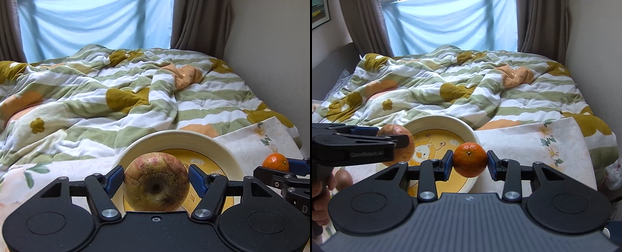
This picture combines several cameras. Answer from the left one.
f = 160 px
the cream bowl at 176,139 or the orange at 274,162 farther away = cream bowl
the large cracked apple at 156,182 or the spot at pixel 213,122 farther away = spot at pixel 213,122
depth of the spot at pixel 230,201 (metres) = 0.187
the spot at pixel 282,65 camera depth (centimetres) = 61.4
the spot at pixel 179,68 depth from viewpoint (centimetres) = 85.4
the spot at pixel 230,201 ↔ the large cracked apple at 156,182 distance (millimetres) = 136
